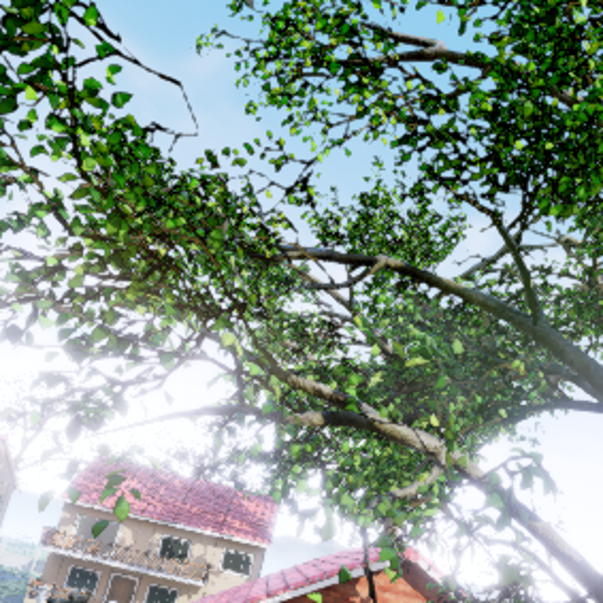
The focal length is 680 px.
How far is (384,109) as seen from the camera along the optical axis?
6.64 meters

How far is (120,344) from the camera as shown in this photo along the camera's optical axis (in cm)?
384

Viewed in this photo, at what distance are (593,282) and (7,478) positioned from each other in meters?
49.6

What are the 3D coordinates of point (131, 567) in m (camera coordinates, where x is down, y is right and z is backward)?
(15.64, -9.88, -38.54)

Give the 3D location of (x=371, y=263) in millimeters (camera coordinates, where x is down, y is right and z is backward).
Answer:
(-496, 1019, -9835)

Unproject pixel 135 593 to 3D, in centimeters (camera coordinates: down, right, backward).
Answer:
(1817, -1022, -4074)

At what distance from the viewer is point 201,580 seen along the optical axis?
126 ft

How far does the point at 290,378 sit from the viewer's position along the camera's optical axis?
535 cm

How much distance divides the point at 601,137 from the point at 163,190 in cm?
681

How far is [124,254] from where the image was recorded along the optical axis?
4.77 meters

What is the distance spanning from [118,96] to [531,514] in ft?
16.1

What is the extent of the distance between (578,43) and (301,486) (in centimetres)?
871

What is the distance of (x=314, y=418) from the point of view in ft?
15.8

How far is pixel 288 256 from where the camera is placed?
10.1 m

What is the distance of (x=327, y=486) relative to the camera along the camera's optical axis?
6.49 metres

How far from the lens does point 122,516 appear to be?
3308 mm
